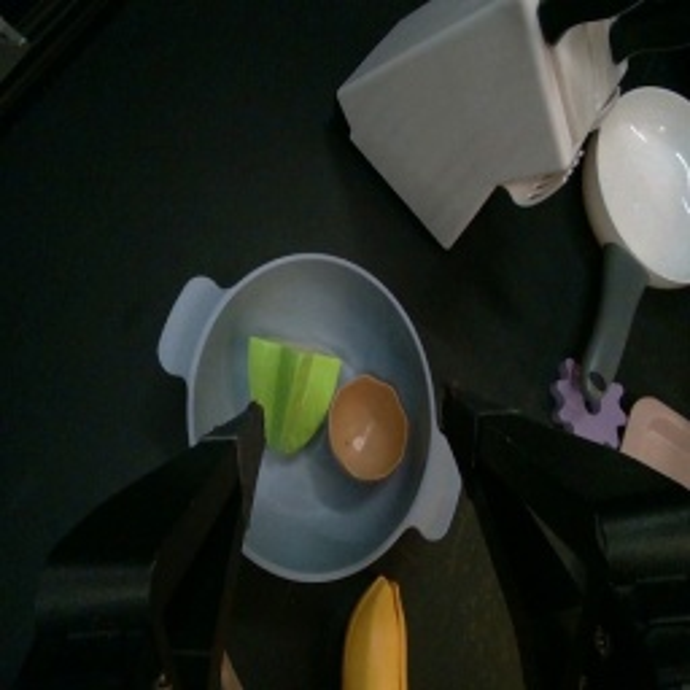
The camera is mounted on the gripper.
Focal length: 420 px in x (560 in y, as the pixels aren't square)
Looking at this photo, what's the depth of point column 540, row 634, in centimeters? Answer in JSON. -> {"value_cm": 10}
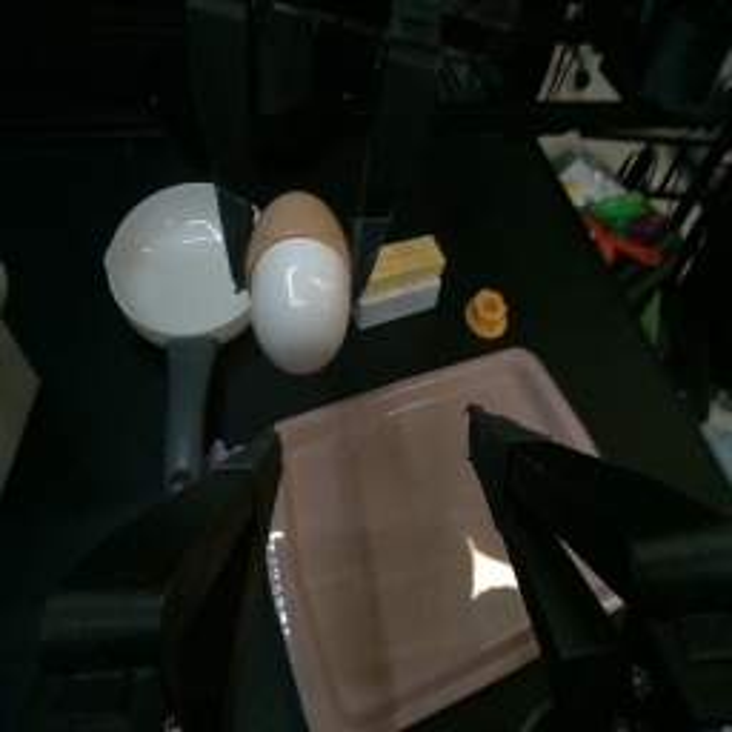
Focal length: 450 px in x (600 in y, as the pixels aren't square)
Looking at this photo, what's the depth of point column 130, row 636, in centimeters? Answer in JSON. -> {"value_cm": 7}
